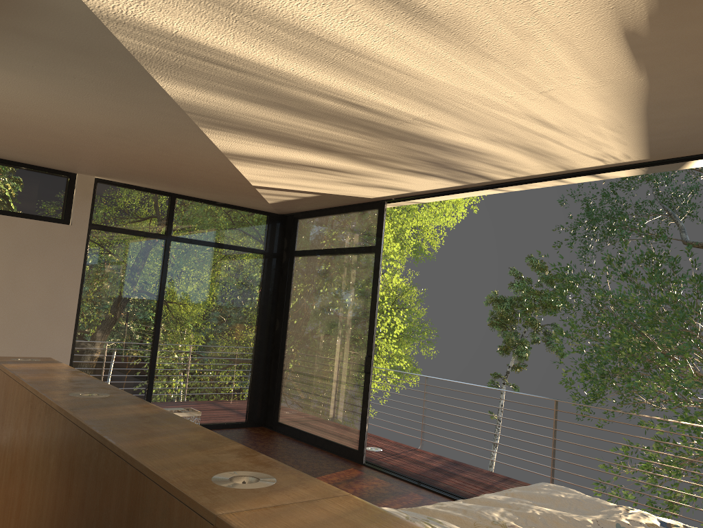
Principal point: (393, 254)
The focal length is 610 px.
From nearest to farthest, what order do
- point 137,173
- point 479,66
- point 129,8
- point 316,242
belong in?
1. point 129,8
2. point 479,66
3. point 137,173
4. point 316,242

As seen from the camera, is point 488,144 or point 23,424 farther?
point 488,144

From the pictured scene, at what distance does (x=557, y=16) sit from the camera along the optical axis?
1.42 meters

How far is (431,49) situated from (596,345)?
9.17m

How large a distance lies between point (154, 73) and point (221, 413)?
5.59 metres

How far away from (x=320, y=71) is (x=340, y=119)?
0.63m

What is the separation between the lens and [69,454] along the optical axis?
6.12ft

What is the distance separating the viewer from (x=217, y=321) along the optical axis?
672 cm

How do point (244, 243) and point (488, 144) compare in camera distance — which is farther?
point (244, 243)

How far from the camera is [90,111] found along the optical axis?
246 centimetres

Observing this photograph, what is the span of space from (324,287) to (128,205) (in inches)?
84.3

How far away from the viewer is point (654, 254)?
9.68 m

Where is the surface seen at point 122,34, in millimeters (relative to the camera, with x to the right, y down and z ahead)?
(-645, -523, 1443)

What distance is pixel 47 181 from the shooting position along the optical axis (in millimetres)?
5642

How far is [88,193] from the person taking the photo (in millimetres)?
5789

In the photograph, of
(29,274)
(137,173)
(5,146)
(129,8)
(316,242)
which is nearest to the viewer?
(129,8)

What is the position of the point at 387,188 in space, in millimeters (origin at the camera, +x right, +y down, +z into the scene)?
(-52, -536, 4920)

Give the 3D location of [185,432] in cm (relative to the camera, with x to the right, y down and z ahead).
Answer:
(-61, 52, 179)

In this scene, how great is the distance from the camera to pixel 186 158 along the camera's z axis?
3478 mm

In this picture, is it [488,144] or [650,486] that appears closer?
[488,144]

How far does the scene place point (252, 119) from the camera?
2.35m

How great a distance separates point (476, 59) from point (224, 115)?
103cm

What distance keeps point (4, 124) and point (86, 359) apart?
3.23 metres
